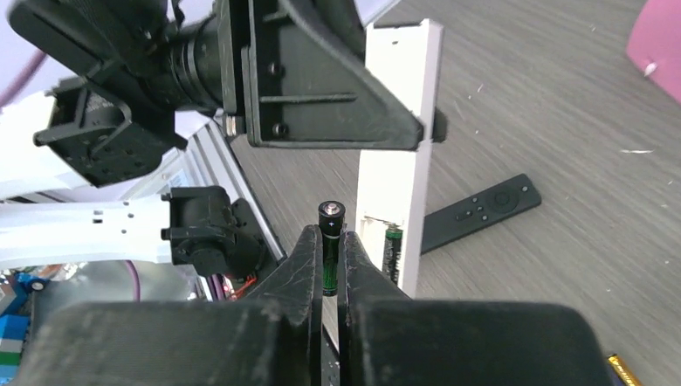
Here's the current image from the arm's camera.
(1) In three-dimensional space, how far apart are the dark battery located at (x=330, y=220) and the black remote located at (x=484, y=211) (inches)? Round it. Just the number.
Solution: 12
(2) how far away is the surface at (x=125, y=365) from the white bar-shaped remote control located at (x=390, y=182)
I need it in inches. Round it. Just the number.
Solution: 6
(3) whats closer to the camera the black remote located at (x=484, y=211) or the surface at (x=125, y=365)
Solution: surface at (x=125, y=365)
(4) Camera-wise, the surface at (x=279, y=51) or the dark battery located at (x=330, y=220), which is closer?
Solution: dark battery located at (x=330, y=220)
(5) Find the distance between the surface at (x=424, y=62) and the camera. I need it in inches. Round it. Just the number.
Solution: 6
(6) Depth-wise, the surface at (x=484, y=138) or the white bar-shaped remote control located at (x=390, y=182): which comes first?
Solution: white bar-shaped remote control located at (x=390, y=182)
